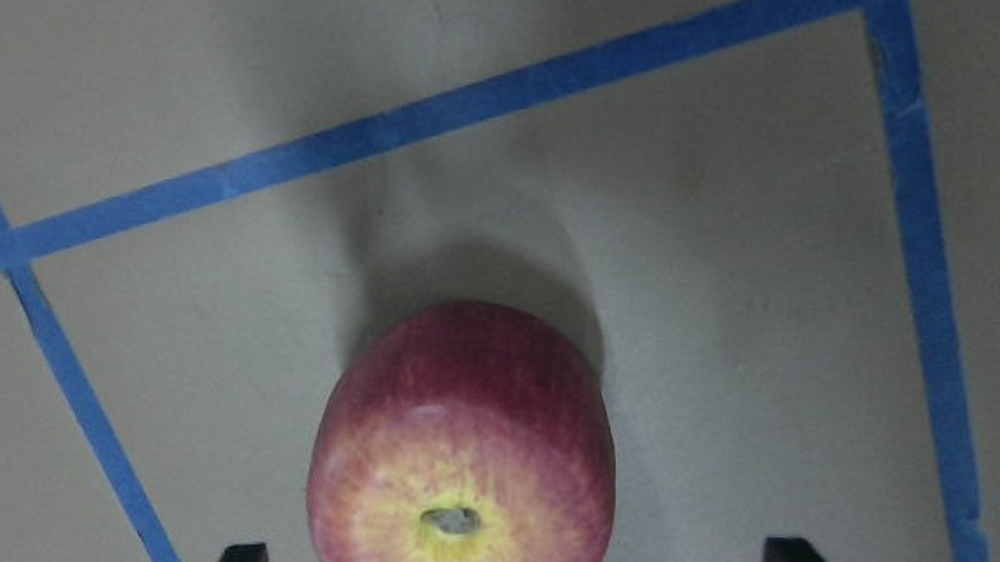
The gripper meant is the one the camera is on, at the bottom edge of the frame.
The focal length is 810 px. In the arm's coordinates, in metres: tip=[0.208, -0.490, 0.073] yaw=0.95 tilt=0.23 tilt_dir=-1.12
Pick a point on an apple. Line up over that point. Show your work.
Apple: pixel (461, 475)
Going straight down, the gripper lands at: (513, 515)
Error right in the picture ≈ -0.011 m
Error up in the picture ≈ 0.009 m
Picture right, in the arm's axes = (cos(yaw), sin(yaw)) = (cos(0.95), sin(0.95)) = (0.582, 0.813)
Picture up, in the arm's axes = (-sin(yaw), cos(yaw)) = (-0.813, 0.582)
Move = error right × picture right + error up × picture up = -0.011 × (0.582, 0.813) + 0.009 × (-0.813, 0.582) = (-0.014, -0.004) m
Goal = tip + move = (0.208, -0.490) + (-0.014, -0.004) = (0.194, -0.494) m
Length of the move = √((-0.014)² + (-0.004)²) = 0.015 m
Lined up to begin with (within 0.02 m)? 0.015 < 0.02, so yes
